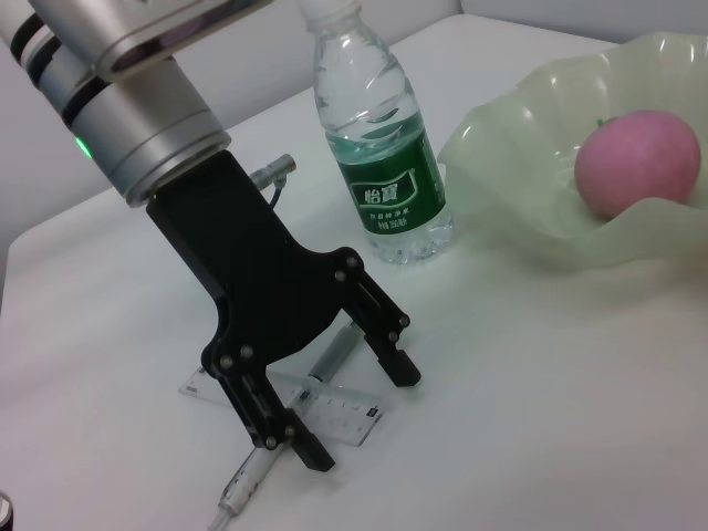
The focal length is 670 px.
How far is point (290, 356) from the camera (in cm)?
41.1
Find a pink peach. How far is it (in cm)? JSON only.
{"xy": [636, 160], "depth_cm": 36.3}
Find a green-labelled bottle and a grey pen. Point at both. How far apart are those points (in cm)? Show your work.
Green-labelled bottle: at (382, 166), depth ≈ 39.7 cm
Grey pen: at (330, 363), depth ≈ 38.1 cm
Offset across the image ≈ 11.9 cm
Depth offset = 39.7 - 38.1 = 1.6 cm
Distance = √(offset across the image² + depth offset²) = √(11.9² + 1.6²) = 12.0 cm
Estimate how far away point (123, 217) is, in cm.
68.7
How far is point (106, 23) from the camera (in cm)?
22.3
